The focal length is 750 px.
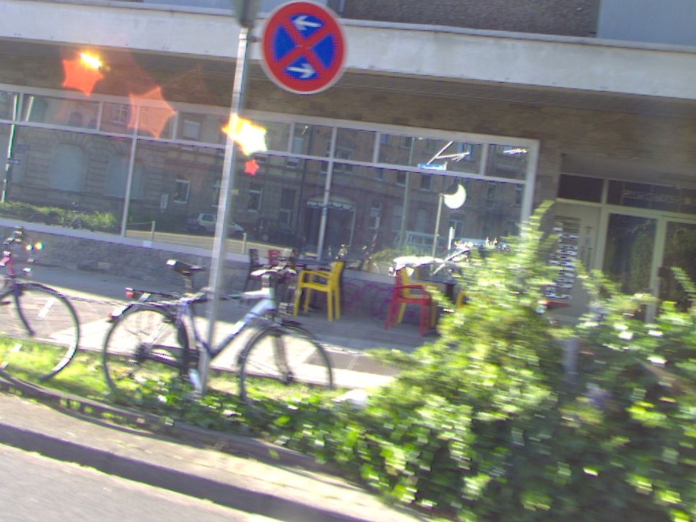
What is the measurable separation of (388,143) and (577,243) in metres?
4.45

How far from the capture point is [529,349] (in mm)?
4186

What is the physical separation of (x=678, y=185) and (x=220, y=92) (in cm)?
797

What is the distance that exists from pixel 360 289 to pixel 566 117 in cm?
405

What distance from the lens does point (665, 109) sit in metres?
10.2

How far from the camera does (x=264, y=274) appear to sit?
12255mm

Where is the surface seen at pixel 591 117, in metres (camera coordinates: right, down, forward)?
(3.66, -2.07, 11.12)

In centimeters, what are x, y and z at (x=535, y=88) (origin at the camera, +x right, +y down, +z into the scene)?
(253, -224, 998)

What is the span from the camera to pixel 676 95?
950 centimetres

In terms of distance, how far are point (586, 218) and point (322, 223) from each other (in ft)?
17.0

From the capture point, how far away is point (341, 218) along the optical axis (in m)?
12.0

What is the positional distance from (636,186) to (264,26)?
10590 millimetres

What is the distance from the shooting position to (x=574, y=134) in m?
11.2

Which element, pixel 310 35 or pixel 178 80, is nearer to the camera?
pixel 310 35

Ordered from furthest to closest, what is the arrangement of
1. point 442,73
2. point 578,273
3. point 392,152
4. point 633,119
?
point 578,273 > point 392,152 > point 633,119 > point 442,73

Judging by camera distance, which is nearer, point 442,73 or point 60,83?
point 442,73

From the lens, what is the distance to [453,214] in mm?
11616

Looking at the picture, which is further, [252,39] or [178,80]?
[178,80]

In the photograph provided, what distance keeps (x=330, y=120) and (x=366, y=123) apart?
0.59 m

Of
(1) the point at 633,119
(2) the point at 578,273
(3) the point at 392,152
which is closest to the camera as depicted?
(1) the point at 633,119

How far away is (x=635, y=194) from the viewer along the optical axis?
13.6 meters

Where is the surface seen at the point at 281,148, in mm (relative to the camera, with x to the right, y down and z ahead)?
(-1089, -1783, 12197)

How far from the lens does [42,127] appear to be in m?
13.1
